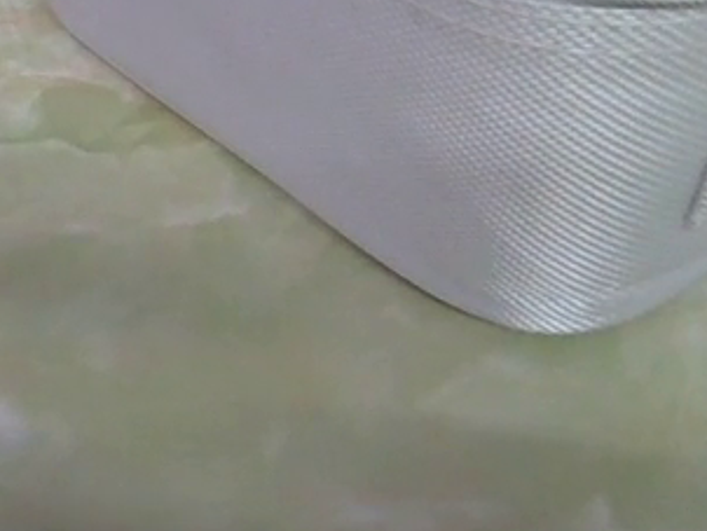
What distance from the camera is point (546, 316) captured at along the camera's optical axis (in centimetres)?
18.8

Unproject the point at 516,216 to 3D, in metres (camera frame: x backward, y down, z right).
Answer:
(-0.172, -0.009, 0.028)

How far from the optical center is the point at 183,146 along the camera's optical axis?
235mm

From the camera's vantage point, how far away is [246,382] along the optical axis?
0.188 metres

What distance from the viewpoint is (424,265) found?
19.4 centimetres

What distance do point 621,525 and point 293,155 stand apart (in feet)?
0.321

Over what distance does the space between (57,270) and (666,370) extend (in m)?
0.131

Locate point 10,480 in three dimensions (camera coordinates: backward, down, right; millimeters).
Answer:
(-172, 42, -67)

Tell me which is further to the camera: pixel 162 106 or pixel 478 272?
pixel 162 106

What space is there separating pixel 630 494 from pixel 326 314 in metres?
0.068

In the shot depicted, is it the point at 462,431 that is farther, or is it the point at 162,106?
the point at 162,106

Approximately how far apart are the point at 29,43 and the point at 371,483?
175mm

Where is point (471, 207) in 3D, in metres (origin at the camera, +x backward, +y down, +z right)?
(-0.175, -0.011, 0.021)

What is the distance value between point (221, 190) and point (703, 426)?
0.116 metres

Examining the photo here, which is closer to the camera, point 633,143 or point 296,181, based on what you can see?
point 633,143

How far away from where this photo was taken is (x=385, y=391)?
186mm

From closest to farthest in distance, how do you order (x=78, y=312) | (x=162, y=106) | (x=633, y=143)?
(x=633, y=143), (x=78, y=312), (x=162, y=106)

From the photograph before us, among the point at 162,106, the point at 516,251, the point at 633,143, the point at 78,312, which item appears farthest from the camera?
the point at 162,106

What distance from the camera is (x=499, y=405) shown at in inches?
7.25

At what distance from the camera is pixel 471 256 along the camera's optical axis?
18.4 centimetres

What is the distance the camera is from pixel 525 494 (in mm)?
172

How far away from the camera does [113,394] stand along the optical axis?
185 millimetres
